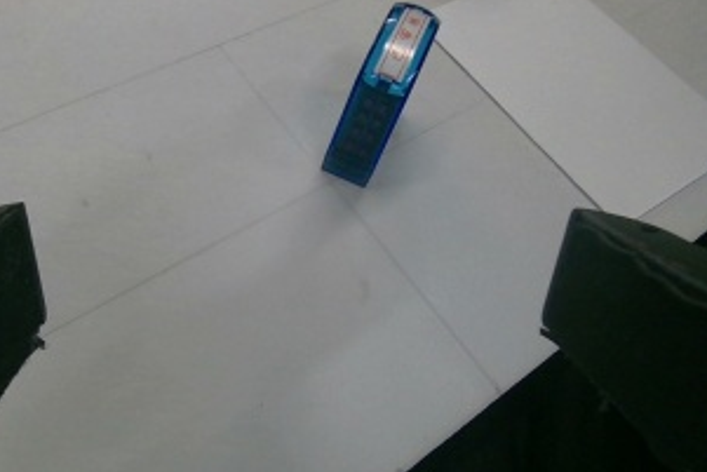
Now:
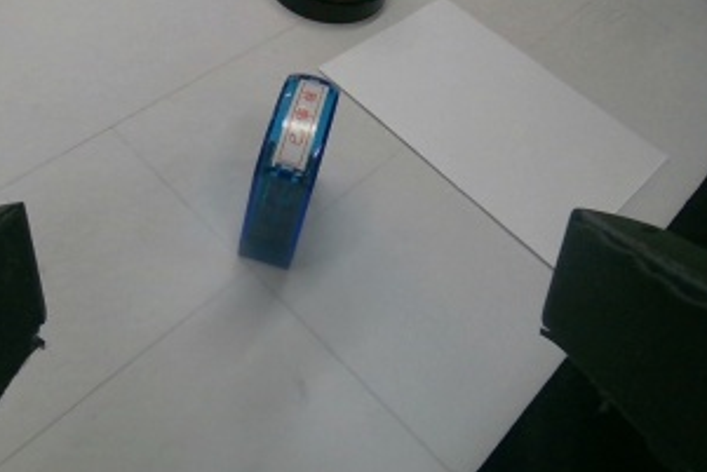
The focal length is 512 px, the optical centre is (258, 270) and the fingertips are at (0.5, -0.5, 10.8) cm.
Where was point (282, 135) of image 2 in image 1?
[383, 54]
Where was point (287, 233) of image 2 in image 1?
[369, 155]
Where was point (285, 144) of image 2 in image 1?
[386, 60]
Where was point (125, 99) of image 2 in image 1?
[234, 23]
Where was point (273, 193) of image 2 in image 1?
[365, 110]
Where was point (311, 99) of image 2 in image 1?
[414, 24]
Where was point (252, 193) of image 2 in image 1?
[345, 110]
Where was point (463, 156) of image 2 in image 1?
[542, 113]
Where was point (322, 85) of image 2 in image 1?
[425, 15]
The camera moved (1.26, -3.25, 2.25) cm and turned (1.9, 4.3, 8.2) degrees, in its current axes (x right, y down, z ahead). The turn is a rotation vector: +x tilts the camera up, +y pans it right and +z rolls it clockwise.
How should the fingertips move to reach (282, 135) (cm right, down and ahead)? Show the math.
Match in image 1: (383, 54)
Lens distortion: small
Corrected for the turn = (383, 54) rotated by (-1.9, -4.3, -8.2) degrees = (312, 64)
Parallax in y = 64 - 135 = -71 px
Pixels from centre = 64 - 270 = -206 px
Depth = (focal length × move down - pixels from centre × move ahead) / parallax = (512 × (-3.25) - (-206) × 2.25) / (-71) = (-1664 - (-463.5)) / (-71) = -1200.5 / (-71) = 16.9 cm
Right of the camera = (x - centre x) × depth / focal length = (282 - 258) × 16.9 / 512 = 0.8 cm
Down from the camera = (y - centre y) × depth / focal length = (135 - 270) × 16.9 / 512 = -4.5 cm
From the fingertips = (right, down, depth) - fingertips = (0.8, -4.5, 16.9) - (0.5, -0.5, 10.8) = (0.3, -4.0, 6.1) cm
Is that point where the fingertips would close? no
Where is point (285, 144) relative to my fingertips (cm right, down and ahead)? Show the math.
Match in image 1: (386, 60)
Lens distortion: small
Corrected for the turn = (386, 60) rotated by (-1.9, -4.3, -8.2) degrees = (316, 69)
Parallax in y = 69 - 144 = -75 px
Pixels from centre = 69 - 270 = -201 px
Depth = (focal length × move down - pixels from centre × move ahead) / parallax = (512 × (-3.25) - (-201) × 2.25) / (-75) = (-1664 - (-452.25)) / (-75) = -1211.75 / (-75) = 16.2 cm
Right of the camera = (x - centre x) × depth / focal length = (285 - 258) × 16.2 / 512 = 0.9 cm
Down from the camera = (y - centre y) × depth / focal length = (144 - 270) × 16.2 / 512 = -4.0 cm
From the fingertips = (right, down, depth) - fingertips = (0.9, -4.0, 16.2) - (0.5, -0.5, 10.8) = (0.4, -3.5, 5.4) cm
Is that point where the fingertips would close? no
